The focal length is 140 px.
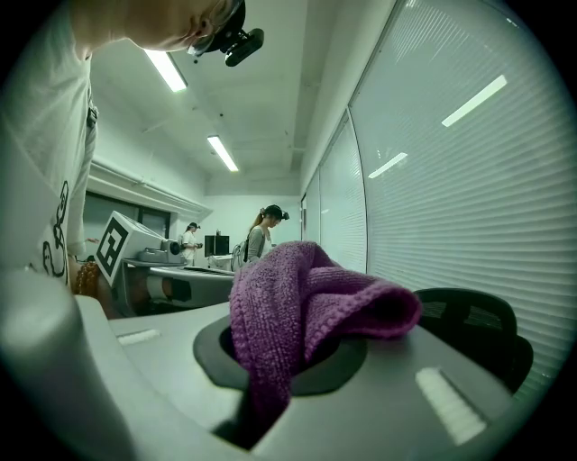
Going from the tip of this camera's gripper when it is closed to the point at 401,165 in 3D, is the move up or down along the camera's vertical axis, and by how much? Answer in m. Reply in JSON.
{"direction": "up", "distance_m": 0.366}

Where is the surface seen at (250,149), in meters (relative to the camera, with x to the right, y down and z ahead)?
(-0.969, -2.008, 3.160)

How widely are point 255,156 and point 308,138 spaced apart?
1606 millimetres

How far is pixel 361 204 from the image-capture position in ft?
3.007

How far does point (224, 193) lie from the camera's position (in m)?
4.188

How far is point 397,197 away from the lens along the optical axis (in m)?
0.581

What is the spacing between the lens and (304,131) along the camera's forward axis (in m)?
2.547

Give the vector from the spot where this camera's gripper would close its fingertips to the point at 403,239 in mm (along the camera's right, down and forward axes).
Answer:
(567, 7, 434)

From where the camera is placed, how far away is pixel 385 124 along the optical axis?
0.579 meters

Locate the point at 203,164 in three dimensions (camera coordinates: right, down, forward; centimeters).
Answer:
(-260.7, -196.0, 358.2)

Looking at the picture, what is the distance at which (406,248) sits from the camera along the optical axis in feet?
1.713

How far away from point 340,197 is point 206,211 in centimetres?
428.3

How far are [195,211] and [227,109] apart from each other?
327.8cm

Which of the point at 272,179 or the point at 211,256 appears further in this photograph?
the point at 272,179

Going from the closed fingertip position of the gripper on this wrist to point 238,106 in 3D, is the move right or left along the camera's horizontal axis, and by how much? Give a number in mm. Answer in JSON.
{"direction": "left", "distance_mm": 855}

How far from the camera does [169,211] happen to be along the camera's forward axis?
301.1cm

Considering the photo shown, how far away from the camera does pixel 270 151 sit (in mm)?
3298

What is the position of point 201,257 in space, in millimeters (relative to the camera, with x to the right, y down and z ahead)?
(-2769, 975, 3886)

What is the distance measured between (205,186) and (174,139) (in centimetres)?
197.6

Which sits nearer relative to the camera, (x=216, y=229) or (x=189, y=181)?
(x=189, y=181)

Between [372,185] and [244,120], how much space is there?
267.9cm

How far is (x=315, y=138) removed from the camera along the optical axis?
2089 millimetres

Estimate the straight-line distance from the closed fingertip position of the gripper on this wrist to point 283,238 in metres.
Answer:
3.991

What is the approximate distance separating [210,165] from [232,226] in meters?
2.057

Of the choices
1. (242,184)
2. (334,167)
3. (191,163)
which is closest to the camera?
(334,167)

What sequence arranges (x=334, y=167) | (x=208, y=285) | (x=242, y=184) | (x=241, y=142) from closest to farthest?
(x=208, y=285) < (x=334, y=167) < (x=241, y=142) < (x=242, y=184)

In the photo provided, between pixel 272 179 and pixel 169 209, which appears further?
pixel 272 179
